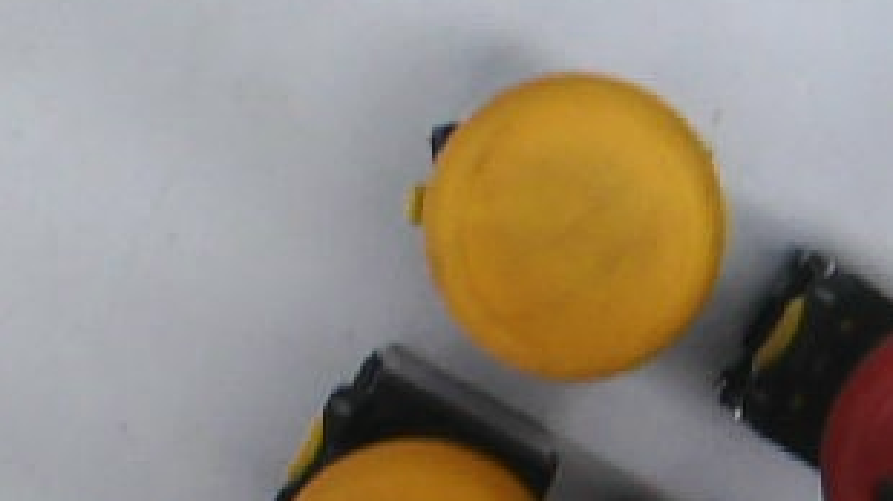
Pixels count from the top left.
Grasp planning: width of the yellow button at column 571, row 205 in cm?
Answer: 3.8 cm
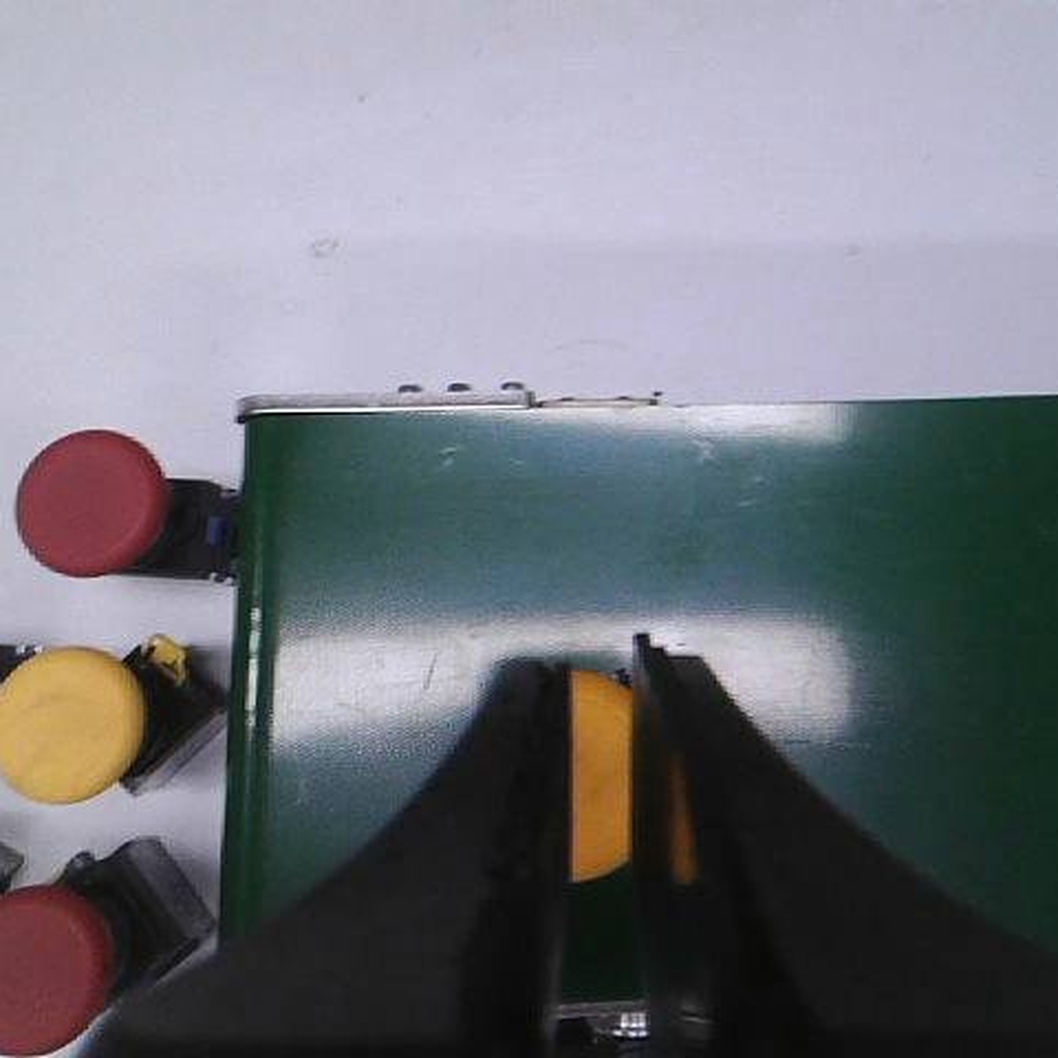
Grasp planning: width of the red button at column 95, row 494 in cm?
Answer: 3.7 cm
